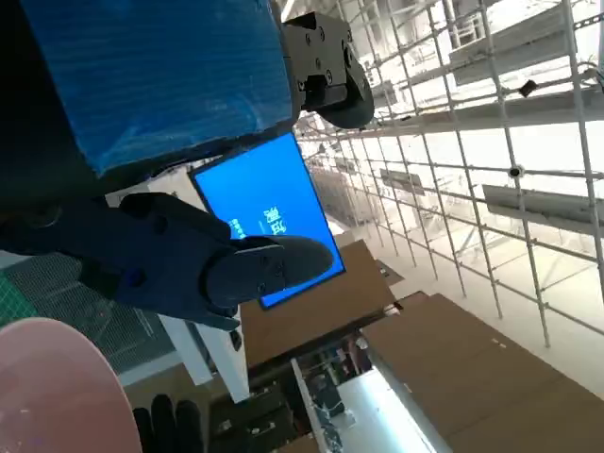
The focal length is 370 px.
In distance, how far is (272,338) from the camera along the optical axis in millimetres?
3486

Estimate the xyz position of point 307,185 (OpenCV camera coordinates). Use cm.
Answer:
(2.1, -14.5, 123.8)

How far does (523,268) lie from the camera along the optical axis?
3431 millimetres

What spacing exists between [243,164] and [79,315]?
786 millimetres

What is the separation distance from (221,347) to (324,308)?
2.55m

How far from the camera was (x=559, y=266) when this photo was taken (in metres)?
3.08

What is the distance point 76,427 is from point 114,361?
114.2cm

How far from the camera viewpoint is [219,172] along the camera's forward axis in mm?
1160

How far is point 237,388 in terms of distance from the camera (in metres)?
1.17

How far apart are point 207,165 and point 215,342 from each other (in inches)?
21.61

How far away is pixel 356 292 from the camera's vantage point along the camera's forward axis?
3.71 meters

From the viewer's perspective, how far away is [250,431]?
2.96 metres

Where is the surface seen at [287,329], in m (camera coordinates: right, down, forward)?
(-0.128, 0.959, 3.520)

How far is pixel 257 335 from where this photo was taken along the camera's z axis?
3477 millimetres

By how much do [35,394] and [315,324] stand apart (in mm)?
3389

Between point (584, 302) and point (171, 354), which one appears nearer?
point (171, 354)

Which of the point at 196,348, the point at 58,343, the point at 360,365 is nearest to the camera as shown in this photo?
the point at 58,343

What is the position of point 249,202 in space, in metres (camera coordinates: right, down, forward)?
(-0.166, -0.086, 1.205)

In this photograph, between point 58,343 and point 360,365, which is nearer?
point 58,343

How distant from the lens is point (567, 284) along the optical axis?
302.4 cm

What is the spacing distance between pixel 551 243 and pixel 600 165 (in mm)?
873

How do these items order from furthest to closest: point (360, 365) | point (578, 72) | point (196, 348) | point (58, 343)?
point (360, 365) > point (578, 72) > point (196, 348) > point (58, 343)

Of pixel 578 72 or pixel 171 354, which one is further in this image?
pixel 578 72
